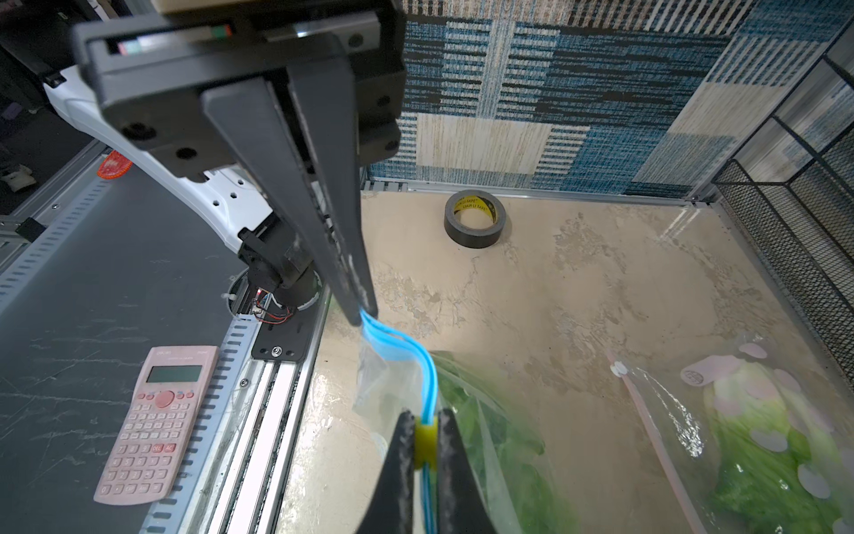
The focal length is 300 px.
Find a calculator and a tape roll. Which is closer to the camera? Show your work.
Calculator: pixel (143, 462), depth ≈ 32.5 cm
Tape roll: pixel (469, 199), depth ≈ 55.5 cm
Depths: 32.5 < 55.5
Answer: calculator
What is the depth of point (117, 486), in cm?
31.6
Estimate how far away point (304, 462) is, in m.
0.343
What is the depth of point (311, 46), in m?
0.109
